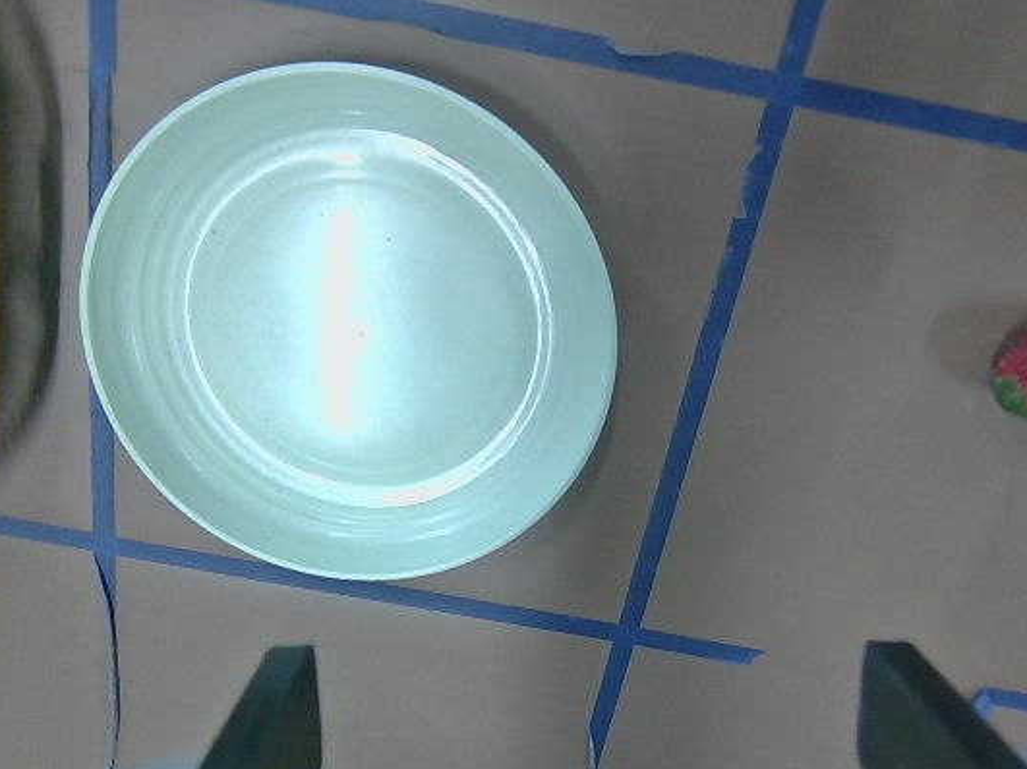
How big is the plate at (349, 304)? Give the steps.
True size ≈ 19.5 cm
Edge pixels: (82, 321), (614, 321)
Apparent size = 614 − 82 = 532 px
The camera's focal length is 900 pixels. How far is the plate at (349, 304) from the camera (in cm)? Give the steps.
Distance from the camera = focal length × true size / apparent size = 900 × 19.5 / 532 = 33.0 cm
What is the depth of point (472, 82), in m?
0.318
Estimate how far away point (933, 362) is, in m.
0.355
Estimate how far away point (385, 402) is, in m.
0.364
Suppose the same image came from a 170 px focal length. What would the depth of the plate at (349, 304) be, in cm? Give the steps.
Distance from the camera = focal length × true size / apparent size = 170 × 19.5 / 532 = 6.2 cm
